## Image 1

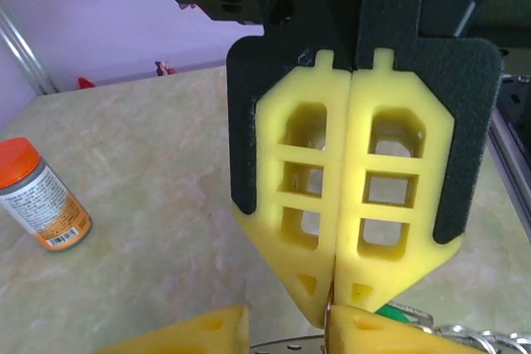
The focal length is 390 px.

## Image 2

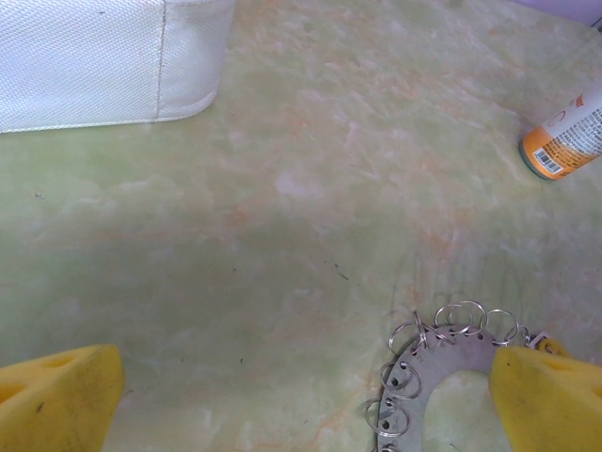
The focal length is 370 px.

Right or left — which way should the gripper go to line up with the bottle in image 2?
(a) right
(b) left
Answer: a
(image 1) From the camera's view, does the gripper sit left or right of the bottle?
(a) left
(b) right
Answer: b
